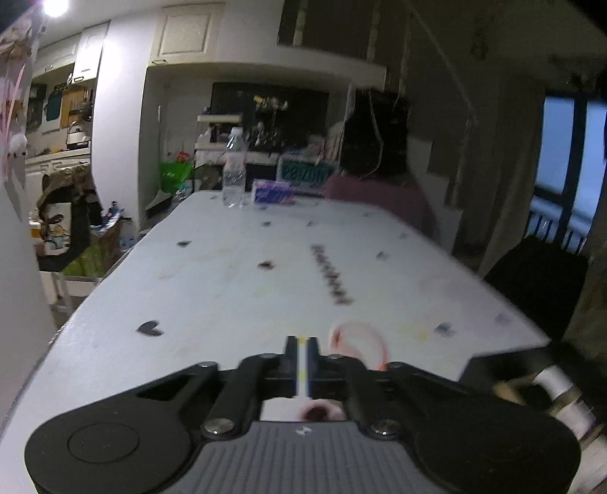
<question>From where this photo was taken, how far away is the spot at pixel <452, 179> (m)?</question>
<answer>2.002 m</answer>
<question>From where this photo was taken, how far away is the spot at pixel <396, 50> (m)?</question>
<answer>1.497 m</answer>
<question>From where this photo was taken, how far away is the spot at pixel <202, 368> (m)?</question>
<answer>0.091 m</answer>
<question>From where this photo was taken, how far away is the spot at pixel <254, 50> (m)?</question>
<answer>1.381 m</answer>
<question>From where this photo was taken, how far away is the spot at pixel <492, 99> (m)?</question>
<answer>1.745 m</answer>
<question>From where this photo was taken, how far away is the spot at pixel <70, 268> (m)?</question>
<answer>1.410 m</answer>
